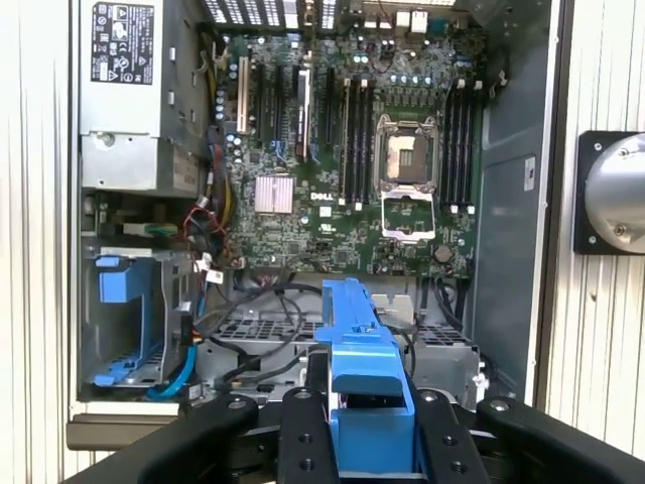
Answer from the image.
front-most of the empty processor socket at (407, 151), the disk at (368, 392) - the disk
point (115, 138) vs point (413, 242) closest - point (115, 138)
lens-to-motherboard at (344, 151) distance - 48.4 cm
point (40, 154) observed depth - 50.2 cm
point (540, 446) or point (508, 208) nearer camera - point (540, 446)
